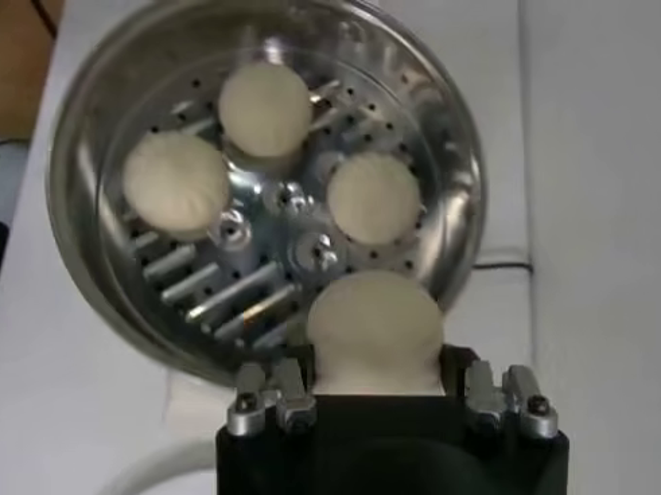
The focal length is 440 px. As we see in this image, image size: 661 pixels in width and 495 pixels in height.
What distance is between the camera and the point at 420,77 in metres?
0.34

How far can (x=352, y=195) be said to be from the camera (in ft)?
1.14

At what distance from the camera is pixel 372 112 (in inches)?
15.66

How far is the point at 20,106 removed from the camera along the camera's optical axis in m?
1.27

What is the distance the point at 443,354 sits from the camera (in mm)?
225

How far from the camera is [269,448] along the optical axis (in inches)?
5.51

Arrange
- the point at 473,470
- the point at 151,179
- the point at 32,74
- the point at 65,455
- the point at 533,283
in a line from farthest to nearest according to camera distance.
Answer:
the point at 32,74 → the point at 533,283 → the point at 65,455 → the point at 151,179 → the point at 473,470

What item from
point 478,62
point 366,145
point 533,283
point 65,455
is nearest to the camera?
point 366,145

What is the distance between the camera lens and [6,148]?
39.55 inches

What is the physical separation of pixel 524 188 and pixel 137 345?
1.641ft

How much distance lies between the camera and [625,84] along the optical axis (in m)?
0.47

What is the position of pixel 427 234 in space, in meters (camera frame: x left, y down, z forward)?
(-0.083, -0.011, 0.371)

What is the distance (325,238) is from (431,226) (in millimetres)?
91

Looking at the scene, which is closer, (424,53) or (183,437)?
(424,53)

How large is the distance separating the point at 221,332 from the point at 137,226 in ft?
0.34

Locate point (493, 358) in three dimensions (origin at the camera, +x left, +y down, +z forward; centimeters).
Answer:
(-19.4, 13.2, 51.2)

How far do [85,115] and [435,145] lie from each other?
0.26m

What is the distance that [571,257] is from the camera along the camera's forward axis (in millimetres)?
499

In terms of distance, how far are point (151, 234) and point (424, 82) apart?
0.24 meters

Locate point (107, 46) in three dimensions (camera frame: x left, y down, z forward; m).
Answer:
(0.150, -0.135, 0.304)

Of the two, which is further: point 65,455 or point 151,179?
point 65,455

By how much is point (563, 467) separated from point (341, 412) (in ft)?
0.24

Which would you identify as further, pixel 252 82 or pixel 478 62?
pixel 478 62
